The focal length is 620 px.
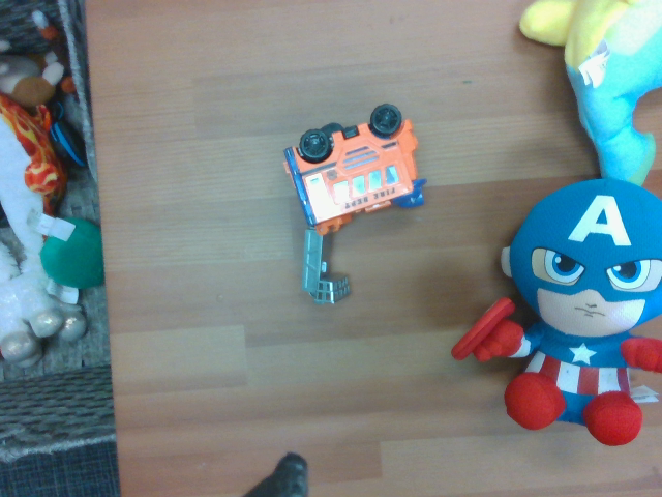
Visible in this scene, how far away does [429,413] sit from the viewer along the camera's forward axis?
41.0cm

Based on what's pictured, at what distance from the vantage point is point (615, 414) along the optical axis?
0.338m

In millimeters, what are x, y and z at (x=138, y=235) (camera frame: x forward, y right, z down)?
(412, -126, -10)

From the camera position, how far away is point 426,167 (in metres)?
0.409

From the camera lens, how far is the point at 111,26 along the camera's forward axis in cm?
41.3

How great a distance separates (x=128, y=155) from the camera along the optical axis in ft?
1.355

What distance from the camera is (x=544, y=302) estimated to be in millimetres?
358

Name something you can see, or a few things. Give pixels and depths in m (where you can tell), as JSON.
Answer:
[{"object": "basket", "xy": [52, 434]}, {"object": "toy car", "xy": [356, 176], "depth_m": 0.374}]

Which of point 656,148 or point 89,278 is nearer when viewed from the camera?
point 656,148

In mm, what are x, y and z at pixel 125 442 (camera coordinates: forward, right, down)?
(413, -134, 126)

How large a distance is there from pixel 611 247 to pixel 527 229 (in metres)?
0.049

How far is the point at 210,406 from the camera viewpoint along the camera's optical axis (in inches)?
16.17

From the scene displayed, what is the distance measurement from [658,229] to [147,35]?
1.072 feet

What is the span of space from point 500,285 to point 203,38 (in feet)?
0.825

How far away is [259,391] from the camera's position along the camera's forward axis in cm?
41.1

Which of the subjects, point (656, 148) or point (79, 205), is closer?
point (656, 148)

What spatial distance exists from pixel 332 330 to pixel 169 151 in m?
0.159
